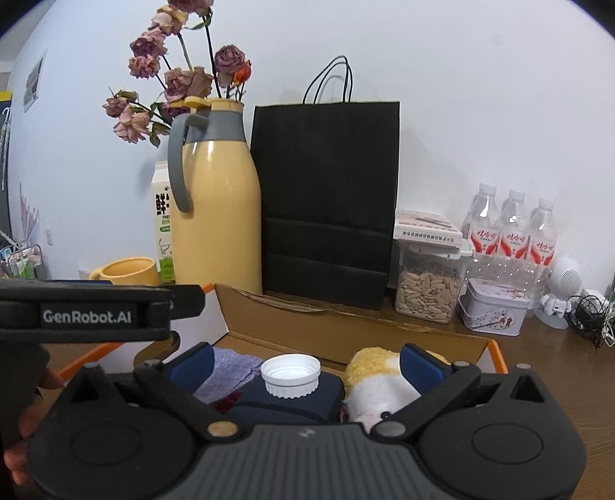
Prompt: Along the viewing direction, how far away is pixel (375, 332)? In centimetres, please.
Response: 28.4 centimetres or so.

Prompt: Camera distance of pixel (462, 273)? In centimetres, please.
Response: The depth is 37.9 centimetres.

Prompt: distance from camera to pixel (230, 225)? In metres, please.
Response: 0.363 metres from the camera.

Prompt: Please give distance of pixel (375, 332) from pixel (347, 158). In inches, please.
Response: Around 10.4 inches, point to point.

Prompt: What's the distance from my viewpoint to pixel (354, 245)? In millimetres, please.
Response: It's about 440 millimetres away.

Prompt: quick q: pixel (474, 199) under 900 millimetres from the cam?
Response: Yep

